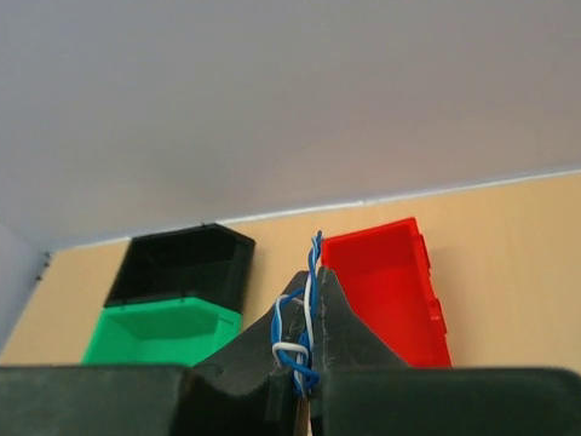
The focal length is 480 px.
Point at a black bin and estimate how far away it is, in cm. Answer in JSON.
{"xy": [202, 262], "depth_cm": 73.3}
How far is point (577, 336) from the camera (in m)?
0.50
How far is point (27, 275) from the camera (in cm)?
84.5
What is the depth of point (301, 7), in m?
0.49
